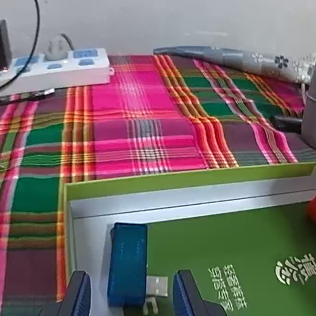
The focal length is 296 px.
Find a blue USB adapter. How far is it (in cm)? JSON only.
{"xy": [127, 260], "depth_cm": 17.1}
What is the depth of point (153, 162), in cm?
25.6
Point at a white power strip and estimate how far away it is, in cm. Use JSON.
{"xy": [47, 78], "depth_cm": 33.8}
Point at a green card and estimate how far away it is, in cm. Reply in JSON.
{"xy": [264, 260], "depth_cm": 18.8}
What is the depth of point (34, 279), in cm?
17.8
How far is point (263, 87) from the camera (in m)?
0.39
